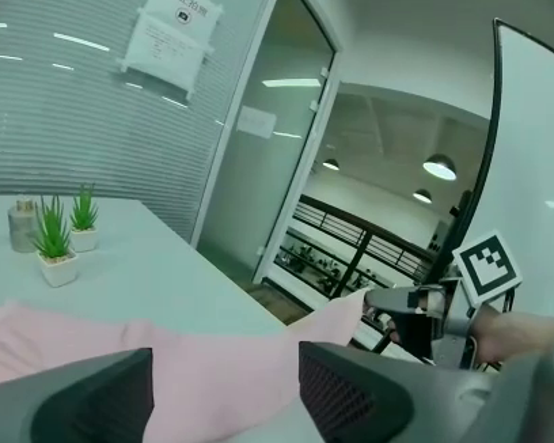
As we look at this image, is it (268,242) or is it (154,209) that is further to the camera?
(268,242)

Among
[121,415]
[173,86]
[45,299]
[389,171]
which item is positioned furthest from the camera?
[389,171]

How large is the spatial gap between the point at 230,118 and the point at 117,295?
1.036 metres

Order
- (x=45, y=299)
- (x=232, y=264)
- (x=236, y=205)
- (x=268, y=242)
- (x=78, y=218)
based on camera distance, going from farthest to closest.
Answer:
(x=268, y=242), (x=232, y=264), (x=236, y=205), (x=78, y=218), (x=45, y=299)

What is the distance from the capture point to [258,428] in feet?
0.506

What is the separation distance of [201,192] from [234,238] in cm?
72.7

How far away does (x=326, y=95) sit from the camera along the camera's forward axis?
5.777ft

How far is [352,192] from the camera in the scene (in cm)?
546.2

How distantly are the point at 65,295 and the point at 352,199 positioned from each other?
5.757 metres

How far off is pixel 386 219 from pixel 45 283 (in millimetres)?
5721

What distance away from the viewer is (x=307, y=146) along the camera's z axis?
6.054 ft

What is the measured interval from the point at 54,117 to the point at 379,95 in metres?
2.330

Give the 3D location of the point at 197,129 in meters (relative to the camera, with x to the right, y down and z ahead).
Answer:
(-0.360, -0.453, 0.907)

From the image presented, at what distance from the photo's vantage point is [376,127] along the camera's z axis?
14.135 ft

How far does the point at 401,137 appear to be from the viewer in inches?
163.09

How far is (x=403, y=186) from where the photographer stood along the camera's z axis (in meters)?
4.701

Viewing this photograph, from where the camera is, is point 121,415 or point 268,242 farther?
point 268,242

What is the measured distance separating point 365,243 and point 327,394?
74.46 inches

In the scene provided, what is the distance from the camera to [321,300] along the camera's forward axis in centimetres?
205.0

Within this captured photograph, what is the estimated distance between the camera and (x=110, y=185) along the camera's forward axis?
64.9 centimetres

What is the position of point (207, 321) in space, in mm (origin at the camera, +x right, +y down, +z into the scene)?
(-102, 153, 276)

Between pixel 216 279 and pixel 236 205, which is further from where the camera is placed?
pixel 236 205

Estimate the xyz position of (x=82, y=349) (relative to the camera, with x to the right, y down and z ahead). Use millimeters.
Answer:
(-204, 138, 129)
